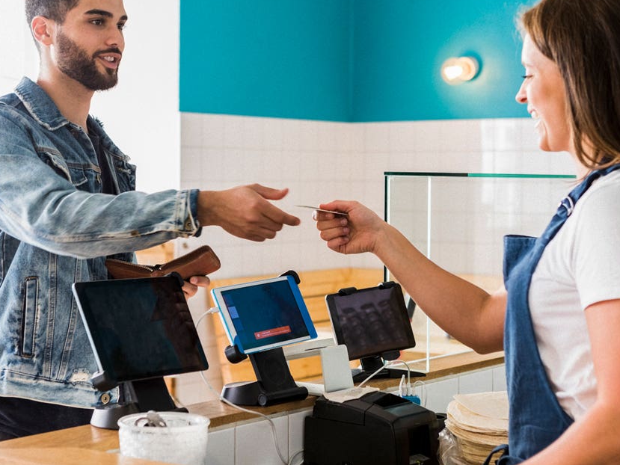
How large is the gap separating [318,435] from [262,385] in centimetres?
16

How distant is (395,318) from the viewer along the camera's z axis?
2317 mm

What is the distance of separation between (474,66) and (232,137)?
4.83ft

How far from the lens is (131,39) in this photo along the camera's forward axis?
16.6ft

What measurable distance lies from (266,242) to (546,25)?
416cm

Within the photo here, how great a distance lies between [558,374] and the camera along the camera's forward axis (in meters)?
1.29

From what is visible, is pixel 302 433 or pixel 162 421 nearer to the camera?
pixel 162 421

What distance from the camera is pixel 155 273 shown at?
2026mm

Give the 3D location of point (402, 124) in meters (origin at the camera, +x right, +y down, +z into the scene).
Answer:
(0.56, -0.66, 5.87)

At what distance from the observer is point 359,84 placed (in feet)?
20.1

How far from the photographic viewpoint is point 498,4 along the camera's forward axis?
5.49 meters

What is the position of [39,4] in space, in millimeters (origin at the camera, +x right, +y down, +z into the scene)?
(-594, -501, 2131)

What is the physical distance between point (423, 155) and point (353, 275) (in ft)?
2.76

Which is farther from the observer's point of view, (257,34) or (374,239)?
(257,34)

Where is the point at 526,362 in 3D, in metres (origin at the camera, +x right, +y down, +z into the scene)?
(0.29, 0.18, 1.30)

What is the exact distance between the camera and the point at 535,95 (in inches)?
53.0

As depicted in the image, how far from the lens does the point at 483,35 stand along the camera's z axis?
555 cm

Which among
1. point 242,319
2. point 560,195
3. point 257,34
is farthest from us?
point 257,34

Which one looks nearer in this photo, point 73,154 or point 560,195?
point 73,154

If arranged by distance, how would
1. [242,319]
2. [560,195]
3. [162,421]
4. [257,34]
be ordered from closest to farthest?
[162,421] → [242,319] → [560,195] → [257,34]

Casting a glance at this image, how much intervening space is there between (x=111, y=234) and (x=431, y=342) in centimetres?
114

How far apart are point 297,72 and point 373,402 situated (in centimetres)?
399

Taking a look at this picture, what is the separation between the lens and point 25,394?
1899mm
